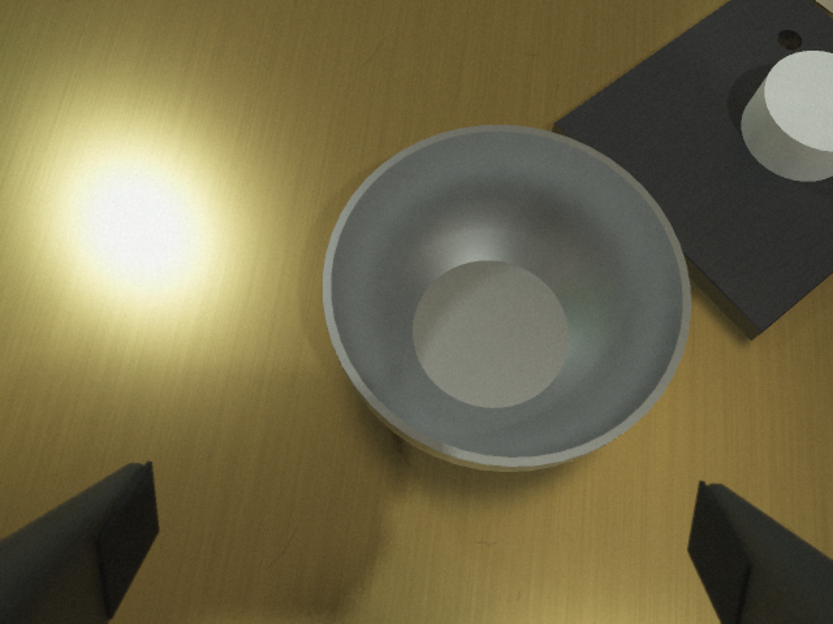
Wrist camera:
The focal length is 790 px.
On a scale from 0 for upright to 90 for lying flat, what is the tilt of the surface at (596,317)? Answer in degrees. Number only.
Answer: 50
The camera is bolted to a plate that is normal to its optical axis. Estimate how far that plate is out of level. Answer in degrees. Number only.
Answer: 21
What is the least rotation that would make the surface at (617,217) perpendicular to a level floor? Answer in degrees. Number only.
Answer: 14
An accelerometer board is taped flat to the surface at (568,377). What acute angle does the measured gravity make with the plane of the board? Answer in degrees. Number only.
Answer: 54
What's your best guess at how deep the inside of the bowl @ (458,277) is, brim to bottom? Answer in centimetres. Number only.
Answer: 5
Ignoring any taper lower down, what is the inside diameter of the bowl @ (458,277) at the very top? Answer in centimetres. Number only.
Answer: 11
